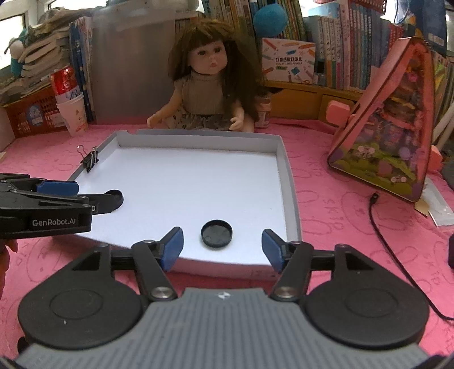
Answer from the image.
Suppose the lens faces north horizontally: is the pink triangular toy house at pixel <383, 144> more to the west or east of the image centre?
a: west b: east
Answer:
b
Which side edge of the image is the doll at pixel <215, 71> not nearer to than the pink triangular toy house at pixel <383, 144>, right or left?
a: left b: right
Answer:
b
